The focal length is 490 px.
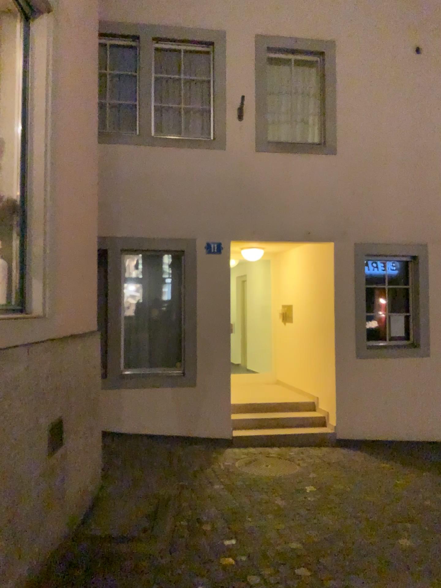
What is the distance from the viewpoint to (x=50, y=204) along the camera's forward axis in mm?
3213

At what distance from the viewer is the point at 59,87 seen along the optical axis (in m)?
3.61

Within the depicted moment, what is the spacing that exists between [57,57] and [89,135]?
89 centimetres

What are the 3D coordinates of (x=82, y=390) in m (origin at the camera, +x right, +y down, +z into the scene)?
(-1.11, 0.83, 3.99)

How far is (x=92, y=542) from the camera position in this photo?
11.0ft

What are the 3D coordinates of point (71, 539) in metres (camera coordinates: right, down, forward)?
(-1.02, 1.73, 3.37)

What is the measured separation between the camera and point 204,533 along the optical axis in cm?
352

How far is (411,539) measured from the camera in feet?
11.5

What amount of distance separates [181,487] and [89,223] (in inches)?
99.3

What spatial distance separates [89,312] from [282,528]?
92.0 inches

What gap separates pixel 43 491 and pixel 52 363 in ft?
2.52

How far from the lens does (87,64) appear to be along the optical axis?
13.5ft

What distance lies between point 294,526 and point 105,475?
6.23ft

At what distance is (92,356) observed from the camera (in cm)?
441

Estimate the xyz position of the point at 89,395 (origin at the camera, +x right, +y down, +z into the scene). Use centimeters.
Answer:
(-113, 94, 428)

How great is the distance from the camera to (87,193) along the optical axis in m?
4.28

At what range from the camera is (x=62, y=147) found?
360cm
